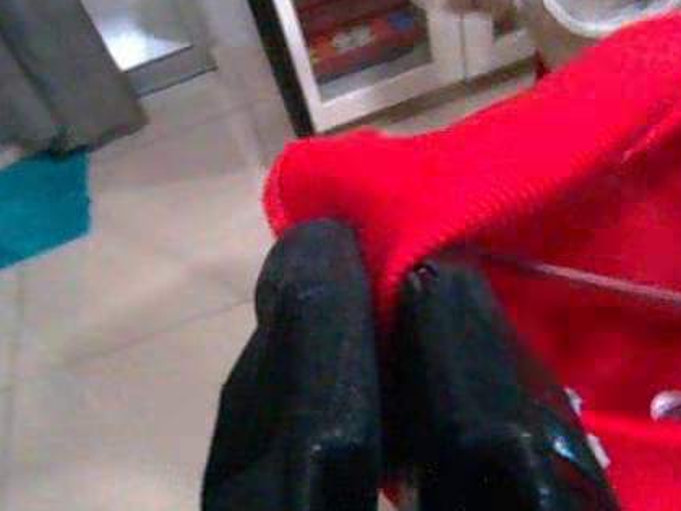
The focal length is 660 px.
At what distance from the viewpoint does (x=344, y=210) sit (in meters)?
0.091

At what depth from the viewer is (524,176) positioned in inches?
3.42

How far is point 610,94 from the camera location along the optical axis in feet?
0.326

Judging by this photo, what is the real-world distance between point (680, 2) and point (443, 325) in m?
0.527

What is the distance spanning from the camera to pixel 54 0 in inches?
44.44

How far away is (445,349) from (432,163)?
0.101 feet

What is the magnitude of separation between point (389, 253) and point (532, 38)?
0.543 metres

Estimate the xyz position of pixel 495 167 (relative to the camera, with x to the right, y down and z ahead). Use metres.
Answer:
(0.020, -0.012, 0.086)

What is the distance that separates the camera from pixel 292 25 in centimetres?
105.0

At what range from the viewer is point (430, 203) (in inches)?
3.22

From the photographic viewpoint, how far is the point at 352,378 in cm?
6.3

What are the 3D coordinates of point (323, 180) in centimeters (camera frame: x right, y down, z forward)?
(-0.3, -1.1, 9.8)

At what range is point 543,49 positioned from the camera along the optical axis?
564mm

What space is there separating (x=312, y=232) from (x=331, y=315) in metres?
0.014

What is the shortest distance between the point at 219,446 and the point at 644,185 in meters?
0.100

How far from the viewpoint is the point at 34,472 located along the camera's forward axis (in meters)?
0.987

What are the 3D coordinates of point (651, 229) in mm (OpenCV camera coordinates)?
(61, -5, 133)

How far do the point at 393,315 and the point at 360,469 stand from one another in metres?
0.020
